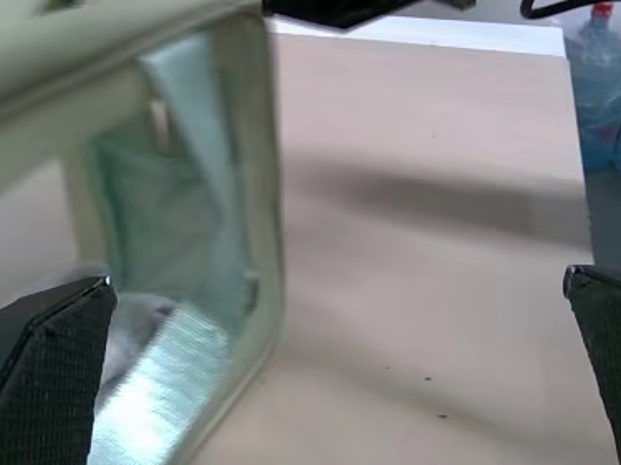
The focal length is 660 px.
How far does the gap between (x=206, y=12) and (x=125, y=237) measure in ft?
0.335

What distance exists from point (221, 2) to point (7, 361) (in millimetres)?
157

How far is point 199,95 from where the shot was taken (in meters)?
0.204

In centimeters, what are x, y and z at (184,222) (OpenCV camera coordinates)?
(-4.7, -0.4, 24.4)

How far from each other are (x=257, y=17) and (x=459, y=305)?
0.534ft

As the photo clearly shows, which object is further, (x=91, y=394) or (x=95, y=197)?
(x=95, y=197)

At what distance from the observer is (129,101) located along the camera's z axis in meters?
0.172

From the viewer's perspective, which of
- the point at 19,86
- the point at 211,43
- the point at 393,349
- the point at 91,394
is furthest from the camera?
the point at 393,349

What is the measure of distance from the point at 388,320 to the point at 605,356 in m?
0.207

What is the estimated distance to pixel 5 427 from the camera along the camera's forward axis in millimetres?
63

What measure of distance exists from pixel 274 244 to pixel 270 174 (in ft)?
0.103

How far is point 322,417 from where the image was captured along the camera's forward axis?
0.817 ft

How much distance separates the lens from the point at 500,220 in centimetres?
36.8

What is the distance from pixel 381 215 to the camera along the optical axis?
37.3 centimetres

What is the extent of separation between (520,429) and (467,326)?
0.059 metres

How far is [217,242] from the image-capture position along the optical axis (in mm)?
247

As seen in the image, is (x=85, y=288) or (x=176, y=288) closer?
(x=85, y=288)

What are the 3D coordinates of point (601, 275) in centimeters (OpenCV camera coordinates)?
(4.1, 0.6, 9.3)

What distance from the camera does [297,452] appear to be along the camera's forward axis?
0.770 ft

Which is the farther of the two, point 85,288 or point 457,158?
point 457,158

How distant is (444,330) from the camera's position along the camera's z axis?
291 mm

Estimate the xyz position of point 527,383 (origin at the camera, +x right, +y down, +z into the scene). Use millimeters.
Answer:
(87, 61, 264)

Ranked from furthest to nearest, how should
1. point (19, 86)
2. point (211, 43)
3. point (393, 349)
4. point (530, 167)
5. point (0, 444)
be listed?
point (530, 167) → point (393, 349) → point (211, 43) → point (19, 86) → point (0, 444)
